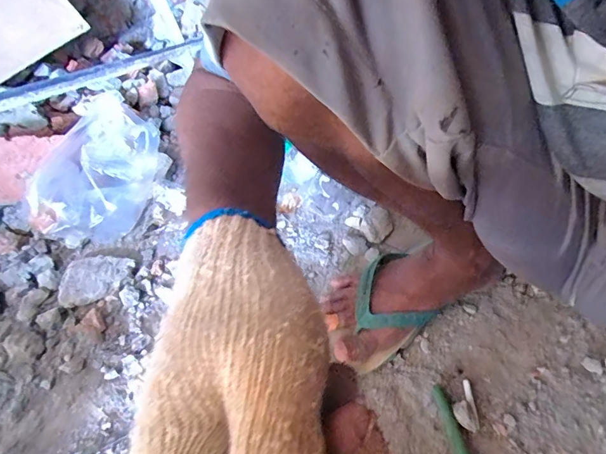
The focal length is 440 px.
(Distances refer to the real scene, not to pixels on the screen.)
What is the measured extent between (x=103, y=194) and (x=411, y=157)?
1.879 ft

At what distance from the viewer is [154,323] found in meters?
0.572

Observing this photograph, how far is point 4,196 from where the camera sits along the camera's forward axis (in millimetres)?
664

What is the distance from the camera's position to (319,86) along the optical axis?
0.181m

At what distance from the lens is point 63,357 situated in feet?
1.761

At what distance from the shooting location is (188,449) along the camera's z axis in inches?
5.19

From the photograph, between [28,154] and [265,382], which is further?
[28,154]

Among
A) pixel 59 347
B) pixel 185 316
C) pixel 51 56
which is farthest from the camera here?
pixel 51 56

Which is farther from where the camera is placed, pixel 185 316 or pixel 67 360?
pixel 67 360

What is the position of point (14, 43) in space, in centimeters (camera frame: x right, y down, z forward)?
(-52.1, -33.2, 79.5)

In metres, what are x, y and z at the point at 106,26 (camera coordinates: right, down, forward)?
(-0.485, -0.494, 1.082)

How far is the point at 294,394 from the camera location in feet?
0.429

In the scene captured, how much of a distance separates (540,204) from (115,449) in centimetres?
45.6

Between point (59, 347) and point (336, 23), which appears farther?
point (59, 347)

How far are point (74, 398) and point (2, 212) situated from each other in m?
0.337

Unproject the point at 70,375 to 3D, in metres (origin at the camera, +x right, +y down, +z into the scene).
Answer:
(-0.276, 0.176, 0.522)

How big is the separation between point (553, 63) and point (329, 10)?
5.11 inches

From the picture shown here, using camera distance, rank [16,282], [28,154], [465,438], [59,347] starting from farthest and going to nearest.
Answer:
[28,154], [16,282], [59,347], [465,438]

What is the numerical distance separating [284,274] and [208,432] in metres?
0.060

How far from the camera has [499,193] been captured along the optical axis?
0.274 m

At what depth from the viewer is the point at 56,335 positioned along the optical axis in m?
0.559

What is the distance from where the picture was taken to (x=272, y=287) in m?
0.162

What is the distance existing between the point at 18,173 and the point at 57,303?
0.228 meters
